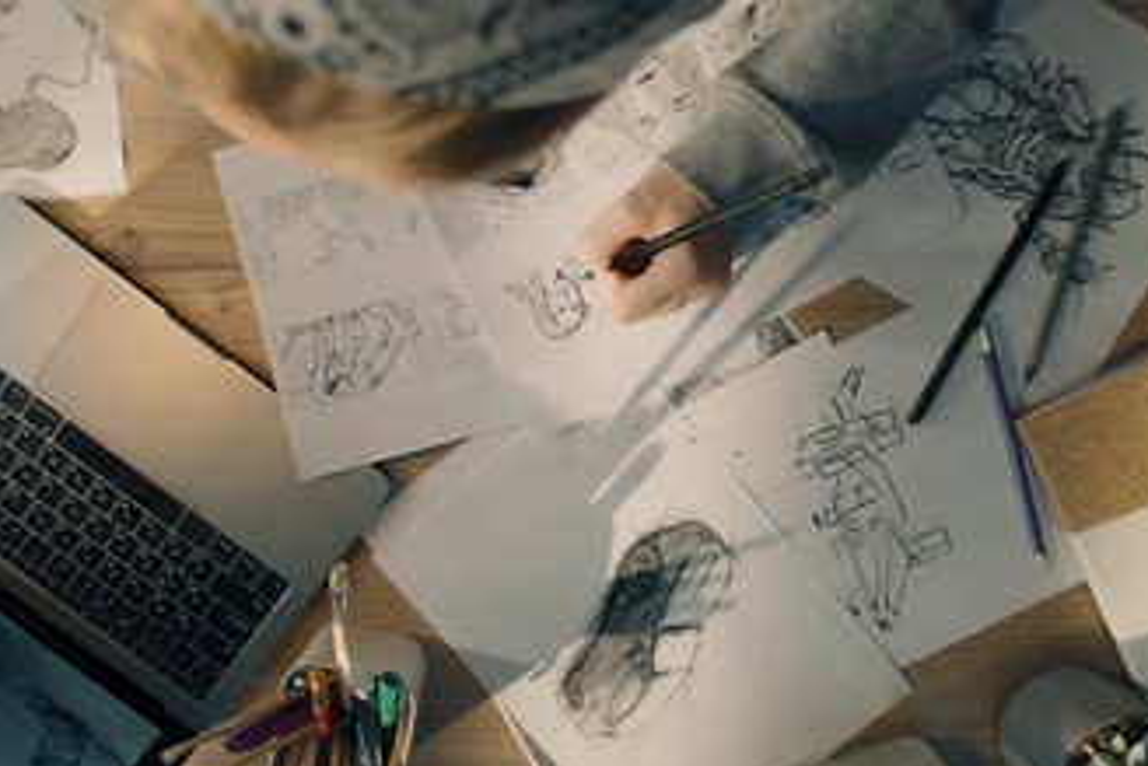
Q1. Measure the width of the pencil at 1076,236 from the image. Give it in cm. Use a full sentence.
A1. From the image, the width of the pencil at 1076,236 is estimated at 0.8 cm.

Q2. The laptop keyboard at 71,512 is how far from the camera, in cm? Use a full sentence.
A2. Measured from the camera, the laptop keyboard at 71,512 is 103.4 cm away.

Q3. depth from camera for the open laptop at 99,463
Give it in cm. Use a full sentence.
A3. The open laptop at 99,463 has a depth from the camera of 103.2 cm.

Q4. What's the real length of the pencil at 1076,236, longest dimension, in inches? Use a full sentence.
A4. The true length of the pencil at 1076,236, not its pixel size, is 7.1 in.

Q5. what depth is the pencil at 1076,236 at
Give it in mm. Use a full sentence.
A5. Measured from the camera, the pencil at 1076,236 is 1024 mm away.

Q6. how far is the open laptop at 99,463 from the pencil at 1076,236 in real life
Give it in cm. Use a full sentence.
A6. From the pencil at 1076,236 to the open laptop at 99,463 it is 62.1 cm.

